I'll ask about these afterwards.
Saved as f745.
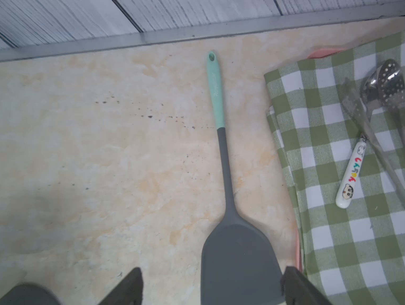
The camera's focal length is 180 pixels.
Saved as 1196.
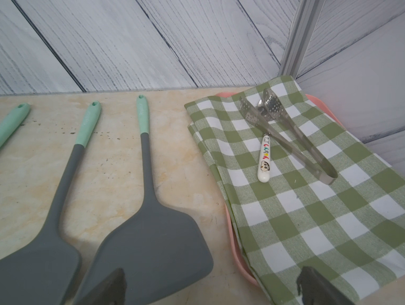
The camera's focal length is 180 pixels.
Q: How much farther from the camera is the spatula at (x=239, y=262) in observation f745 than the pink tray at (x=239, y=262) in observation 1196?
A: 5.6 cm
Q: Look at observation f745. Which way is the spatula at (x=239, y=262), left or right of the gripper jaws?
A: Right
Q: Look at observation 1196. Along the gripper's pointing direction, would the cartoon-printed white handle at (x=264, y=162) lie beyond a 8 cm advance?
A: Yes
